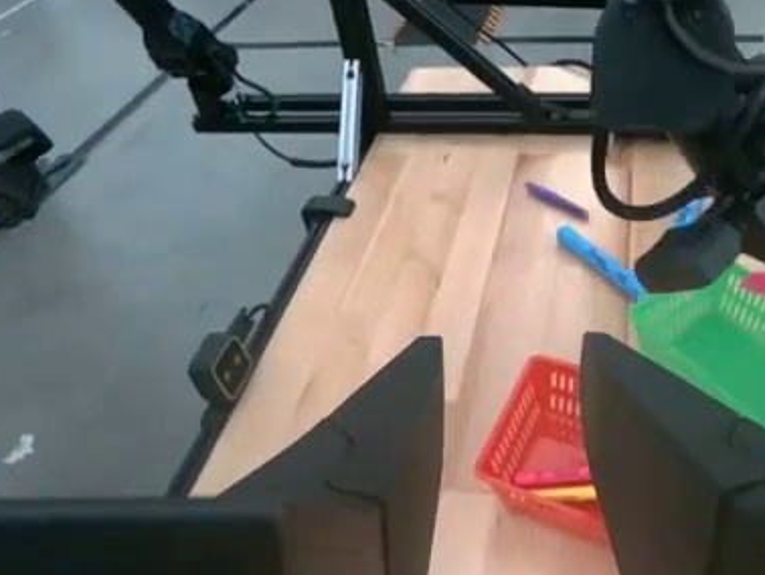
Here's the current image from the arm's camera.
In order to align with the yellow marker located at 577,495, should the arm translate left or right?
Right.
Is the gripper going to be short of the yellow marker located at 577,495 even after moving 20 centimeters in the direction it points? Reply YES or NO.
YES.
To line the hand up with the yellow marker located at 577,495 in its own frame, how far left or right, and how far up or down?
Right by 7.7 centimeters / down by 27.3 centimeters.
